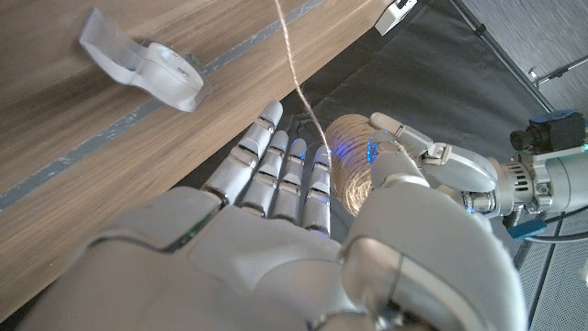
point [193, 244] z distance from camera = 6.1 centimetres
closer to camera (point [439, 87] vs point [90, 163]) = point [90, 163]
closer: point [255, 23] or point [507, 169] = point [507, 169]
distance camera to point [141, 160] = 28.4 centimetres
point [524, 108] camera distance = 78.3 centimetres
